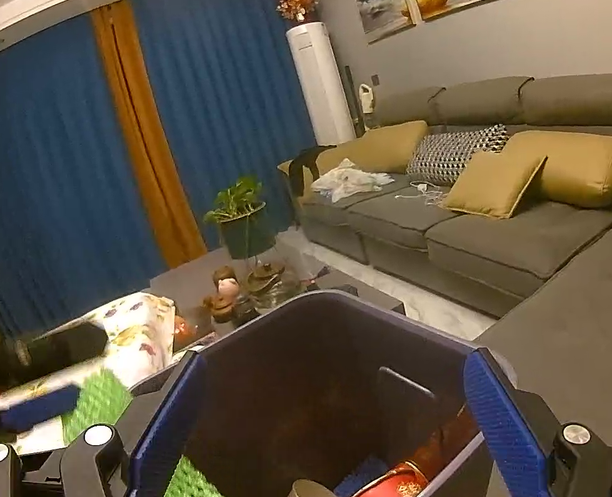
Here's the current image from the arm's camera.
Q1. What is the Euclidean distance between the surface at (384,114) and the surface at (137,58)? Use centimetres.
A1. 204.7 centimetres

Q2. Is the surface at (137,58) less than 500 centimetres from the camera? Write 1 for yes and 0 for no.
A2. 1

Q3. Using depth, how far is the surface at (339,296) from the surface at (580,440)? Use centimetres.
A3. 27.8 centimetres

